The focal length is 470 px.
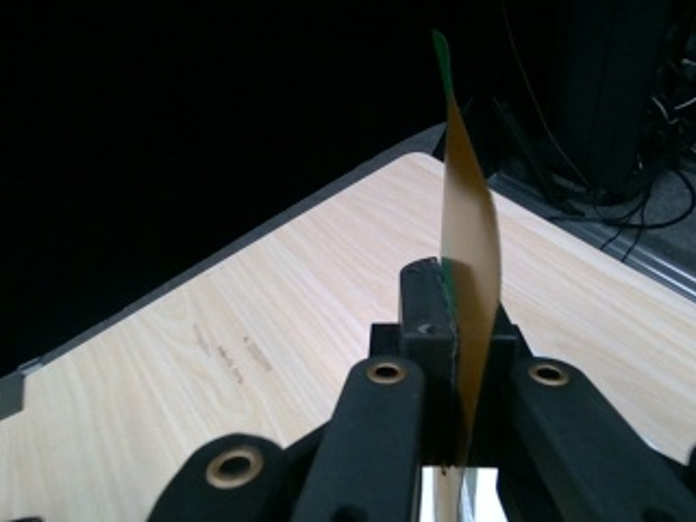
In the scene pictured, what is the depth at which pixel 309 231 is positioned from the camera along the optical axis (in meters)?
0.540

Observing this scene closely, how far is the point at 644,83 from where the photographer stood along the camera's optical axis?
1.048 meters

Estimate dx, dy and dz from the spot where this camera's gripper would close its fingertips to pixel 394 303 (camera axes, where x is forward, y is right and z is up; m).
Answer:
(0.335, 0.026, -0.034)

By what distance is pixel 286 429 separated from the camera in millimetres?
382

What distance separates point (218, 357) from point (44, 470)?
0.515 feet

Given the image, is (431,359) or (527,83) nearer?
(431,359)

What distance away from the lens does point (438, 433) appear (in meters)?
0.081

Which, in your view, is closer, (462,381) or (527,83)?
(462,381)

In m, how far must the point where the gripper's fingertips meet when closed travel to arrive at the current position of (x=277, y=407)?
0.317

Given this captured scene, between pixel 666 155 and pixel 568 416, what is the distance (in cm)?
157.6

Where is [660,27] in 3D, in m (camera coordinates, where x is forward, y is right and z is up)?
(0.957, 0.674, 0.507)

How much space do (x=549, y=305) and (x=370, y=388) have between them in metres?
0.383

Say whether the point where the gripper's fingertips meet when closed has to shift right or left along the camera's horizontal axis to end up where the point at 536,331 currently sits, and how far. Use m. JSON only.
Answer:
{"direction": "right", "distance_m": 0.143}

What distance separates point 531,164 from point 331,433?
1.451 metres

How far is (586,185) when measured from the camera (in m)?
1.325

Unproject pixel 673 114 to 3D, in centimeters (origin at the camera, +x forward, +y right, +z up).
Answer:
(122.6, 90.1, 40.8)

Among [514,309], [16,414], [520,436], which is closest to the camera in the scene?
[520,436]

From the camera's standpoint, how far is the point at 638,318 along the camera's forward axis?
378mm

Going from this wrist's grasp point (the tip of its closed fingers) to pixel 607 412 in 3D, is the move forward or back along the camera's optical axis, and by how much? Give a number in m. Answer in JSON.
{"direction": "back", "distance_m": 0.052}

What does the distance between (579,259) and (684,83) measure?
47.52 inches

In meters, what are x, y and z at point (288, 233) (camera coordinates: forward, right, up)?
(0.546, -0.067, 0.031)

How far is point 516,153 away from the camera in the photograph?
4.607 feet

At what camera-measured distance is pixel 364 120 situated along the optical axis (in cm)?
99.7

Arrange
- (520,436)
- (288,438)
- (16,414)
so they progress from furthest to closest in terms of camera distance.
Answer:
1. (16,414)
2. (288,438)
3. (520,436)

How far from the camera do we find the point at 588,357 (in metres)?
0.366

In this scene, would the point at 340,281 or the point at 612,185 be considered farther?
the point at 612,185

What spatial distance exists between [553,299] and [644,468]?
1.286 ft
